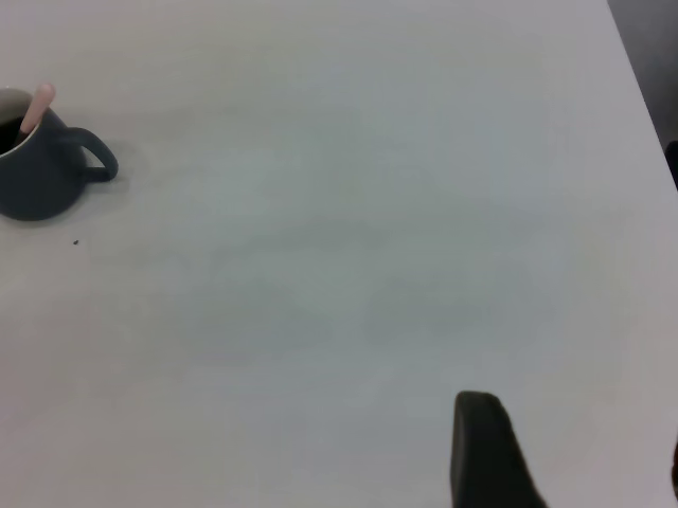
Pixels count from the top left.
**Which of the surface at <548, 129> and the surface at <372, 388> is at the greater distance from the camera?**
the surface at <548, 129>

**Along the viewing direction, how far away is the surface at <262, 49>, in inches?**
about 26.0 in

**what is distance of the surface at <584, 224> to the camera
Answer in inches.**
about 21.4 in

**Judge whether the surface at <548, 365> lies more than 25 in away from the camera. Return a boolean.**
false

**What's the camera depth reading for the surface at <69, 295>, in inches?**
about 21.0 in

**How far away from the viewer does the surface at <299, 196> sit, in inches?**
about 22.5 in

